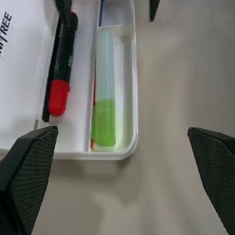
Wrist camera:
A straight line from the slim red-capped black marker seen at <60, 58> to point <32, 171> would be 123 millimeters long.
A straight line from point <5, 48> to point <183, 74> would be 156 millimeters long.
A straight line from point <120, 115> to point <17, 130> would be 86 millimeters long.
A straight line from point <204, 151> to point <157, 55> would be 134 millimeters long.
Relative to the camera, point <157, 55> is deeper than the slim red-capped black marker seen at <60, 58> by 30 millimeters.
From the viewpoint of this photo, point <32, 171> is 69 millimeters away.
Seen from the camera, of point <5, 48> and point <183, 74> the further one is point <183, 74>.
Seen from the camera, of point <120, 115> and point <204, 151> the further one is point <120, 115>.
